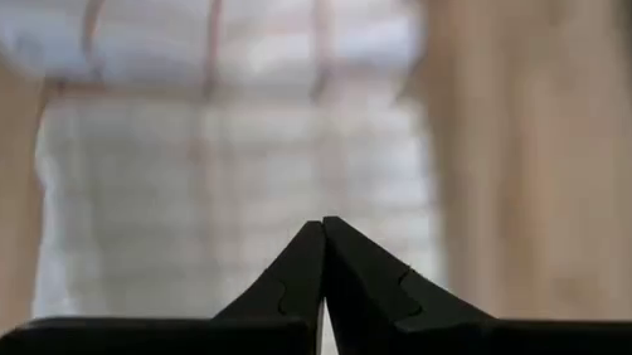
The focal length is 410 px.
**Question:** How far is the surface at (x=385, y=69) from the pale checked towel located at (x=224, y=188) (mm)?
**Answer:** Around 133 millimeters.

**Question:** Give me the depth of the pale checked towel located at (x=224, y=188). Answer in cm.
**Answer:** Around 23 centimeters.

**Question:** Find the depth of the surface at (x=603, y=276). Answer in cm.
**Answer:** Around 28 centimeters.

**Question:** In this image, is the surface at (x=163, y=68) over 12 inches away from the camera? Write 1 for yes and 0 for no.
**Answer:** 0

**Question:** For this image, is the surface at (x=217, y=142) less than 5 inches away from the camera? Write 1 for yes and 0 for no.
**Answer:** 0

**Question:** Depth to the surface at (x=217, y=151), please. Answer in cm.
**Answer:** Around 24 centimeters.

